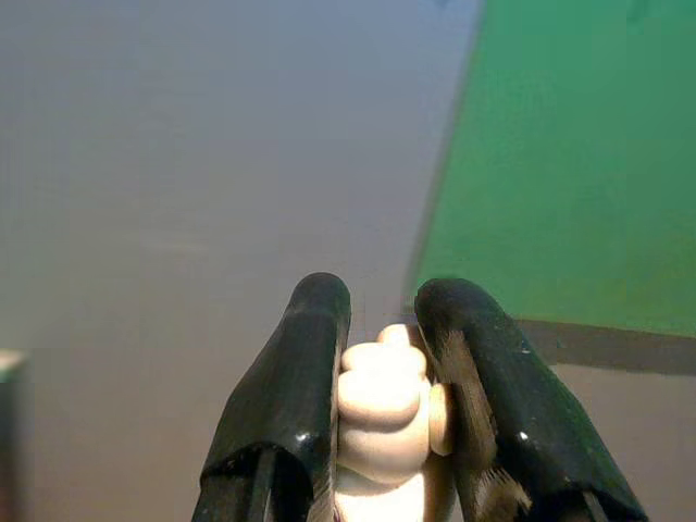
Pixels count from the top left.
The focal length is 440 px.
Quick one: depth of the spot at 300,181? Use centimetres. 36 cm.
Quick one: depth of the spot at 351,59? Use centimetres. 32 cm.
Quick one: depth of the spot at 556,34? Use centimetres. 32 cm.
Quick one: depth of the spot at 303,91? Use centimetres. 33 cm.
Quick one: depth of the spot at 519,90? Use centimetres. 34 cm.
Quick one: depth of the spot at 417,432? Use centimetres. 7 cm.
